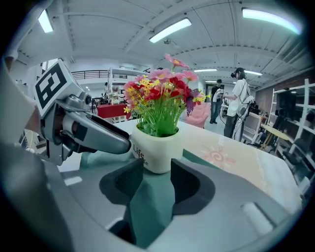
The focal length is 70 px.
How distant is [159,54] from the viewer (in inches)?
105.48

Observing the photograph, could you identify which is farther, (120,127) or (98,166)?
(120,127)

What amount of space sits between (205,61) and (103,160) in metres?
4.70

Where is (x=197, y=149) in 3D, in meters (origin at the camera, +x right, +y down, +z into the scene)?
(0.121, 0.080, 0.208)

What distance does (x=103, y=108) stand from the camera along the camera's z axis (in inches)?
51.69

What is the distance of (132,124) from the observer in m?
0.39

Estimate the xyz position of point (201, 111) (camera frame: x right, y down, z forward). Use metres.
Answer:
(1.206, -0.343, 1.881)

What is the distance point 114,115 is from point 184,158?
168.7 centimetres

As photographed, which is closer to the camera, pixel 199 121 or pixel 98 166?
pixel 98 166

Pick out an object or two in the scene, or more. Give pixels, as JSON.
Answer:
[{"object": "headset", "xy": [233, 75]}]

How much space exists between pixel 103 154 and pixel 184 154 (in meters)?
0.22

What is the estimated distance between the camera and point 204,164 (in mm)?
145

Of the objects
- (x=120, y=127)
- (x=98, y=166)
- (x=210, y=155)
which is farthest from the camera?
(x=120, y=127)

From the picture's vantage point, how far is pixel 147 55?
268.9cm

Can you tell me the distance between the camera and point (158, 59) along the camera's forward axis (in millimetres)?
3078

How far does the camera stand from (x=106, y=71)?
5761 millimetres

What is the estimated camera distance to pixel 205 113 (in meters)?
1.69

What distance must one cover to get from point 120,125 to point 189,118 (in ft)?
5.70
